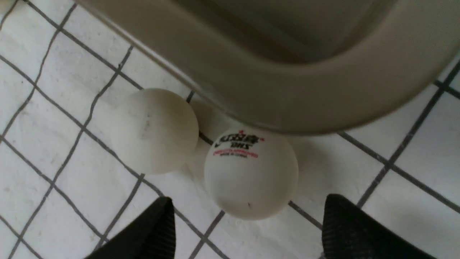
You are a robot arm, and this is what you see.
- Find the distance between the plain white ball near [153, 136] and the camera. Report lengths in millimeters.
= 141
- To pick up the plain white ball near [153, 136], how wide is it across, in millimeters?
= 39
